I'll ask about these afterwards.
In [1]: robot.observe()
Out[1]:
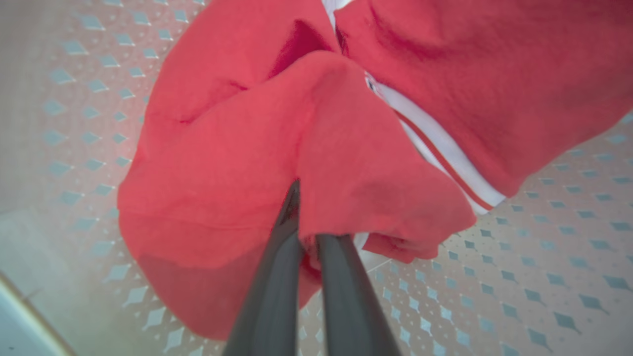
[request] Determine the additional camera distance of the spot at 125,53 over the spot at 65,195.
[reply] Around 20 millimetres deeper.
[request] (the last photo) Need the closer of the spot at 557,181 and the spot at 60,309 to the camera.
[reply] That would be the spot at 60,309.
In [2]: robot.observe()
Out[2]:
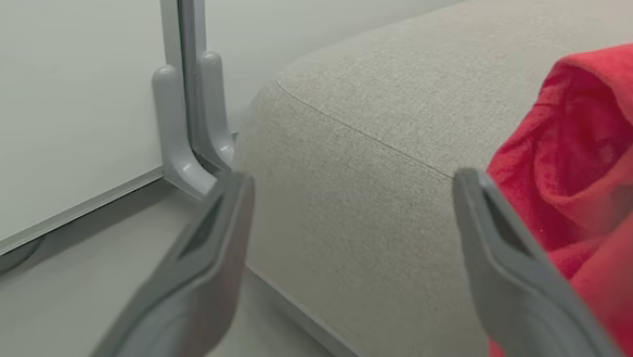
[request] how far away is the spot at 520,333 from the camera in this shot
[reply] Maybe 71 millimetres.
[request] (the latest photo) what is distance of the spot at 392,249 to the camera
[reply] Approximately 437 millimetres.
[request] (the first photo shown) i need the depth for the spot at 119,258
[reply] Approximately 107 millimetres.
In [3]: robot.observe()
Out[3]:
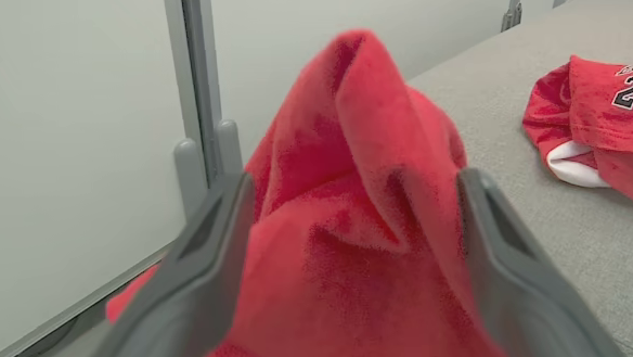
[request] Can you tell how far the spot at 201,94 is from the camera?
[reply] Roughly 811 millimetres.
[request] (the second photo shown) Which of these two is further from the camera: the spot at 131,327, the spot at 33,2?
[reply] The spot at 33,2, by depth.
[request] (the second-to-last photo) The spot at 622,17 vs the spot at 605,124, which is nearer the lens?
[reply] The spot at 605,124 is closest.
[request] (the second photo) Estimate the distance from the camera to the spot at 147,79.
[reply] 764 millimetres or so.
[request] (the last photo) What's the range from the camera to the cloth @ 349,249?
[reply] It's 124 millimetres away.
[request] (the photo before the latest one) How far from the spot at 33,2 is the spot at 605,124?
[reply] Just about 627 millimetres.
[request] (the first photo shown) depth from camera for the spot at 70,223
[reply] Maybe 98 millimetres.
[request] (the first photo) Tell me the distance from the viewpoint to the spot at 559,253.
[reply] 101 millimetres or so.
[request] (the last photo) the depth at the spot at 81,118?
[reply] It's roughly 678 millimetres from the lens.
